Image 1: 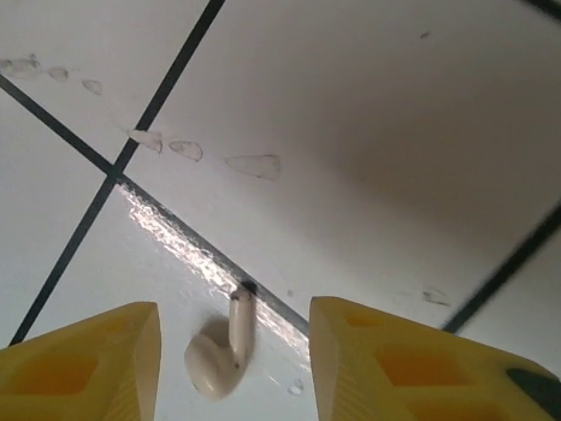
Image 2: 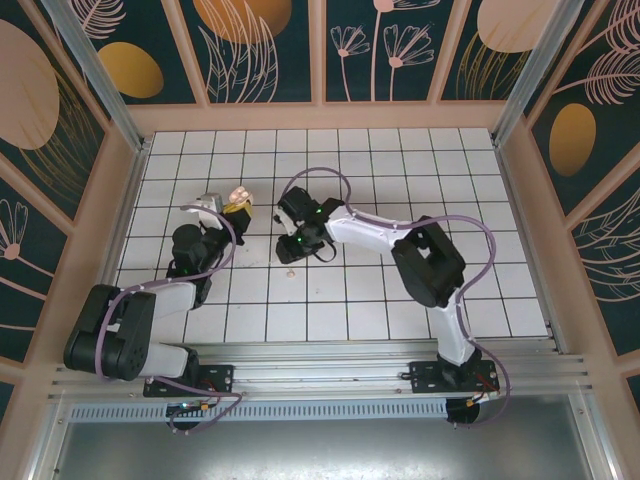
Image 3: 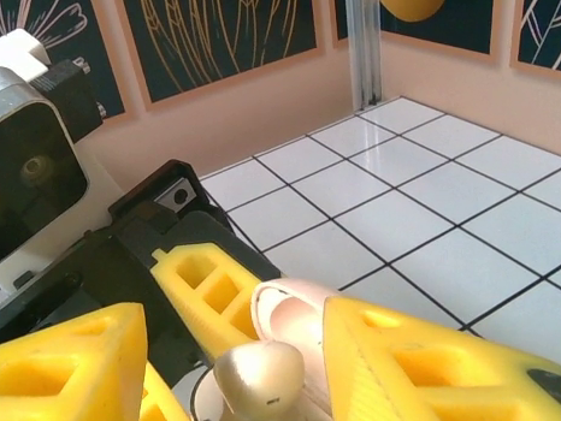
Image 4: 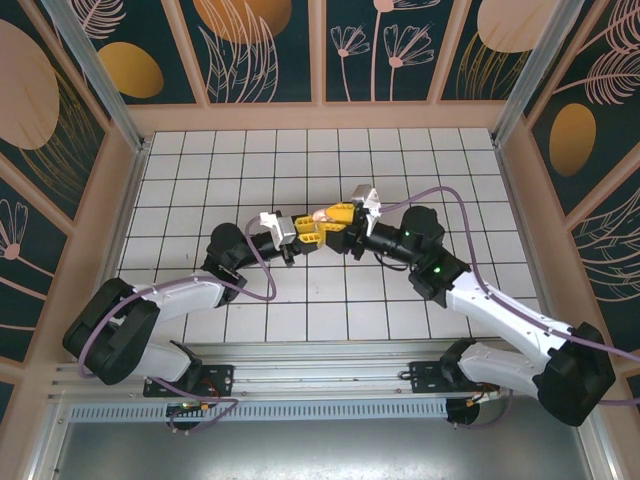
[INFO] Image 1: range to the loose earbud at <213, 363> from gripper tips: 5.3 cm
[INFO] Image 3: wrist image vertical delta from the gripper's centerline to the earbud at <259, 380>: Down 0.9 cm
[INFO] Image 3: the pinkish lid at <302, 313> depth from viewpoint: 10.4 cm
